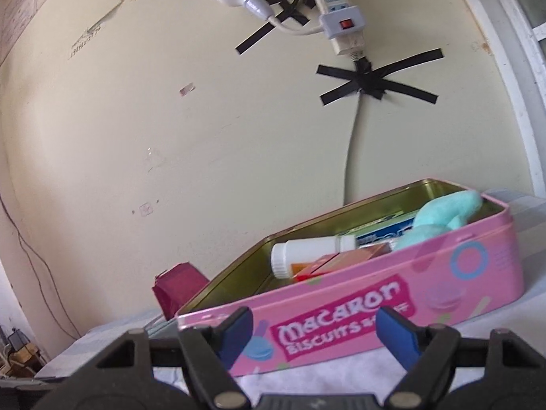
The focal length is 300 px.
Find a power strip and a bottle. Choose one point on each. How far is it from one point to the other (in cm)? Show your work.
Power strip: pixel (342, 20), depth ≈ 35.4 cm
Bottle: pixel (291, 255), depth ≈ 35.8 cm
Offset across the image ≈ 35.8 cm
Depth offset = 35.8 - 35.4 = 0.4 cm
Straight-line distance = sqrt(offset across the image^2 + depth offset^2) = sqrt(35.8^2 + 0.4^2) = 35.8 cm
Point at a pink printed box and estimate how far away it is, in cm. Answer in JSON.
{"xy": [463, 274], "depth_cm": 18.7}
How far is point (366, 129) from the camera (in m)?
0.467
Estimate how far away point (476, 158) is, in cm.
46.0
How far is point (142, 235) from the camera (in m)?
0.572
